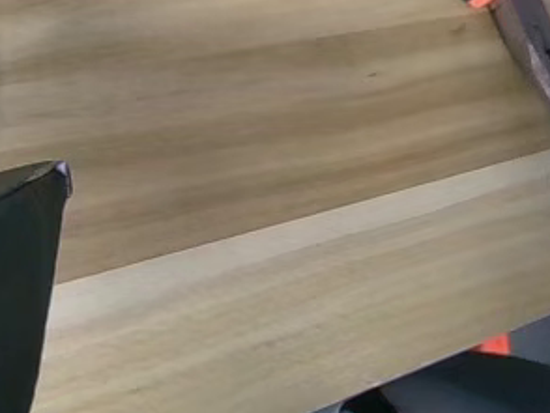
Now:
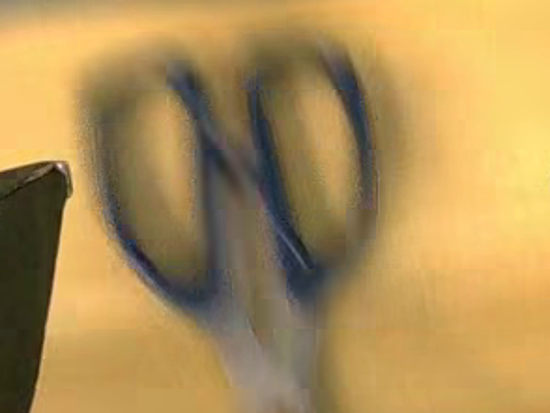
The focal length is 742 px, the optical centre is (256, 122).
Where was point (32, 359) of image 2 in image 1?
on the gripper
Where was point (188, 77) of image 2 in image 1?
out of view
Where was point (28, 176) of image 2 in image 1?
on the gripper
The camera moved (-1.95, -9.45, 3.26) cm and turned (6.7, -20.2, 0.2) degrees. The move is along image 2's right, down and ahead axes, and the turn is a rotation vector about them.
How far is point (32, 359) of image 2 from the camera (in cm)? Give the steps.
Same point in image 1: it moves with the camera, so can't triangulate
Depth ≈ 9.0 cm
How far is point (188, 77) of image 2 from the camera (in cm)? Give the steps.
Same point in image 1: out of view, so can't triangulate
Depth ≈ 24.3 cm
